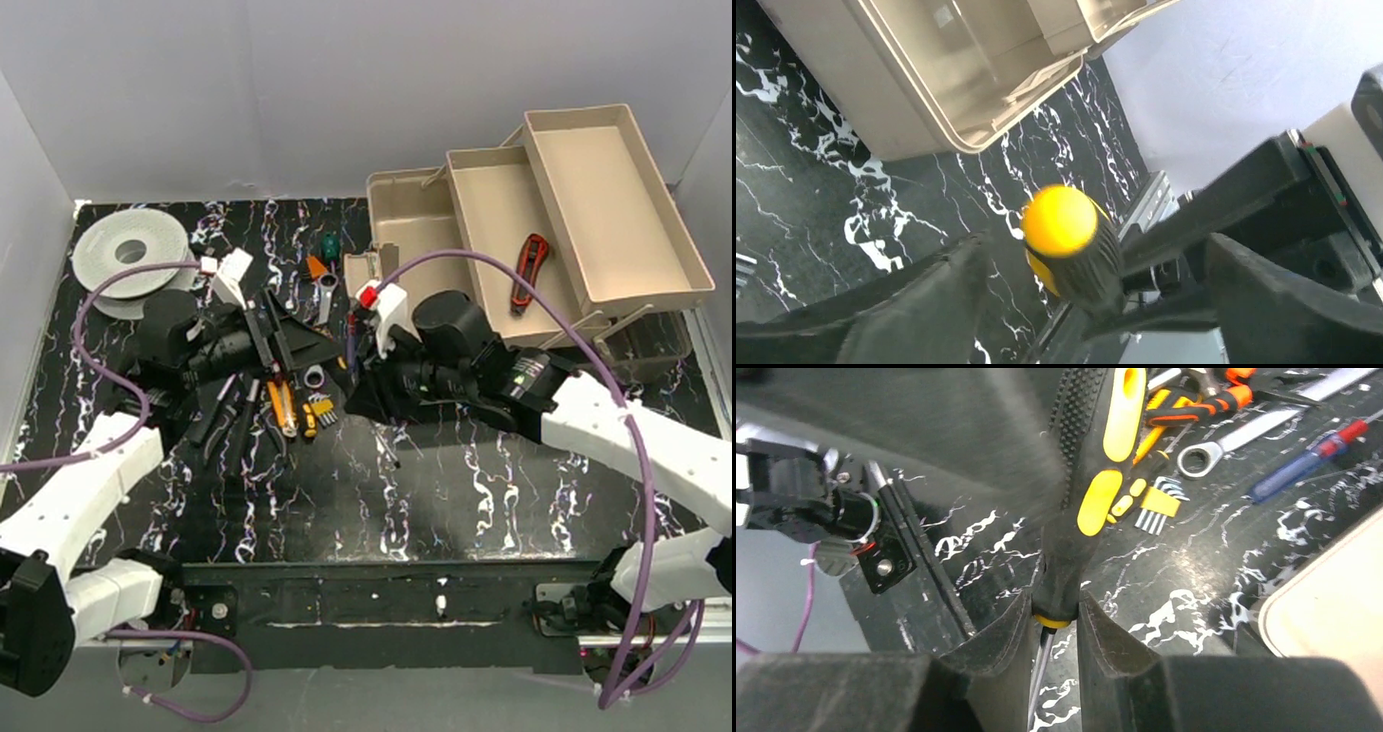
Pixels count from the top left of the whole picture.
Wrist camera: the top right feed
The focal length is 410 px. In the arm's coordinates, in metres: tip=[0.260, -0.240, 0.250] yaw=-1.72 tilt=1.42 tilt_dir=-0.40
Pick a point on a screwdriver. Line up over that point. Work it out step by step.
Screwdriver: at (1074, 252)
Where the gripper would land: (785, 291)
Error right in the picture ≈ -0.032 m, after correcting for the viewing angle (in raw pixels, the point is right of the landing spot)
Error up in the picture ≈ -0.015 m, after correcting for the viewing angle (in raw pixels, the point is above the landing spot)
Picture right, in the arm's axes = (cos(yaw), sin(yaw)) = (cos(-1.72), sin(-1.72)) = (-0.149, -0.989)
Picture up, in the arm's axes = (-sin(yaw), cos(yaw)) = (0.989, -0.149)
Move = error right * picture right + error up * picture up = -0.032 * (-0.149, -0.989) + (-0.015) * (0.989, -0.149) = (-0.010, 0.034) m
Target = tip + move = (0.260, -0.240) + (-0.010, 0.034) = (0.250, -0.206) m
Length of the move = sqrt((-0.010)^2 + 0.034^2) = 0.035 m
Lined up already (within 0.02 m)? 0.035 >= 0.02, so no
